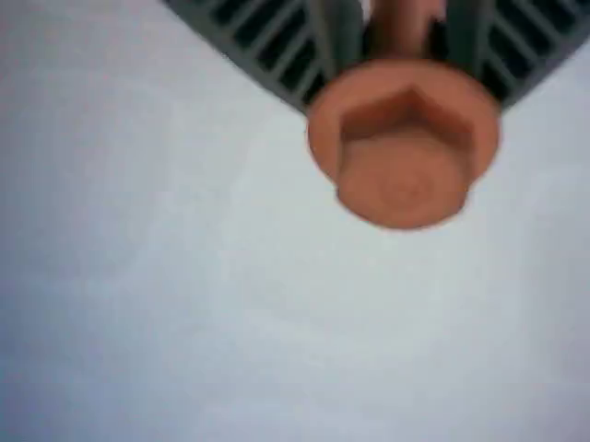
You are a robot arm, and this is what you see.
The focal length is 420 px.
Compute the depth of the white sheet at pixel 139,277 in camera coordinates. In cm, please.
22.9 cm
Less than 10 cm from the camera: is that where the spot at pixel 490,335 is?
nope
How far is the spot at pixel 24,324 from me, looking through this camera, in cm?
23.8 cm
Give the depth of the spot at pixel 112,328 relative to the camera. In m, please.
0.240 m
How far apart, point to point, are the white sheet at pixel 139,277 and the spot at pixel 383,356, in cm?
14.6 cm
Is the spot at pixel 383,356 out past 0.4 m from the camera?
nope
